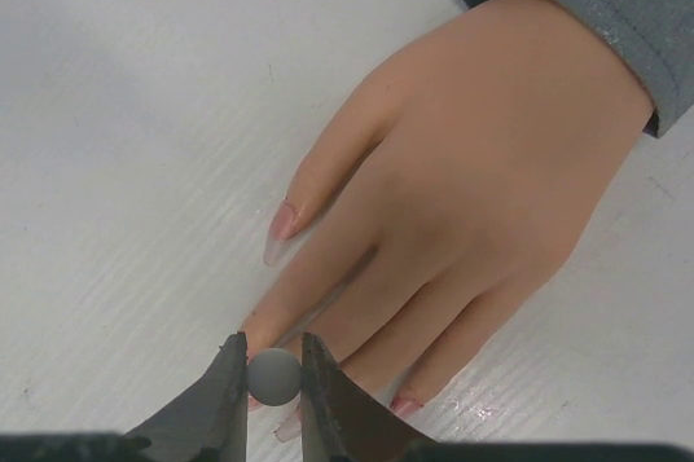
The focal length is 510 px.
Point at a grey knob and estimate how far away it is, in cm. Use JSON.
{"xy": [275, 375], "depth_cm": 13.3}
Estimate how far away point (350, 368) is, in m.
0.174
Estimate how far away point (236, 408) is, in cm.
9.3
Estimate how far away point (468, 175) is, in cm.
14.5
